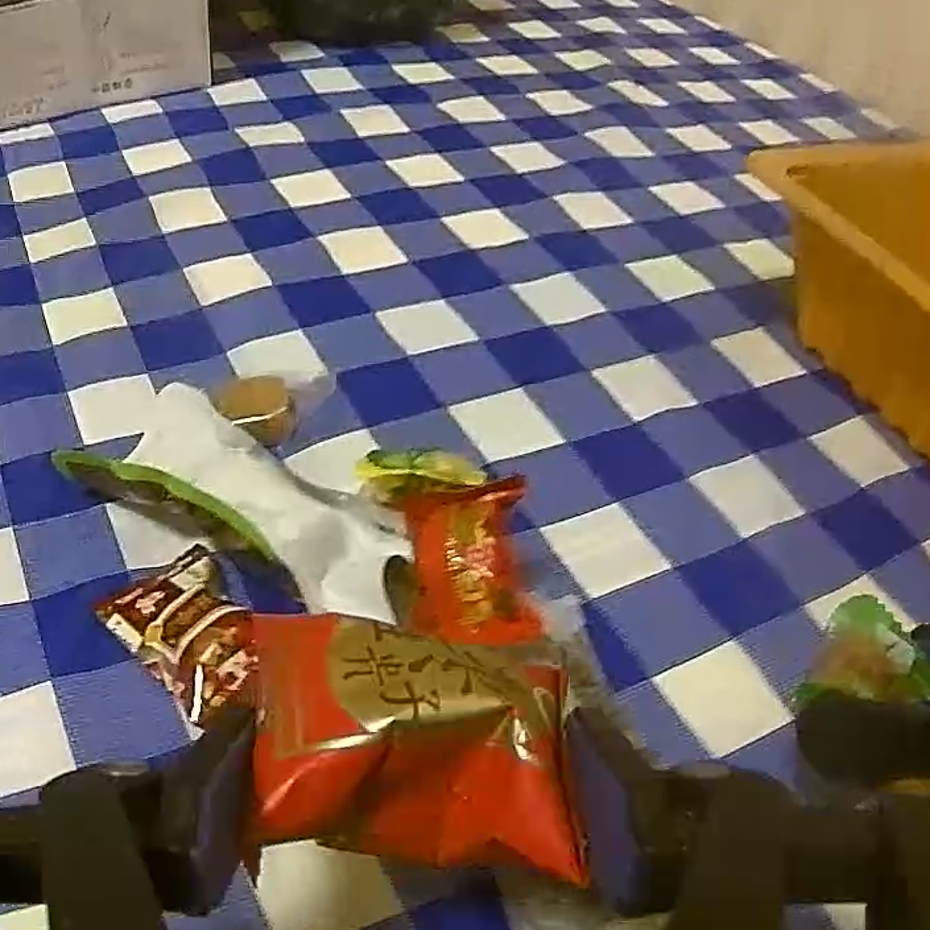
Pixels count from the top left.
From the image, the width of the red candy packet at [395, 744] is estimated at 4.3 cm.
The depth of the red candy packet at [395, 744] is 13.2 cm.
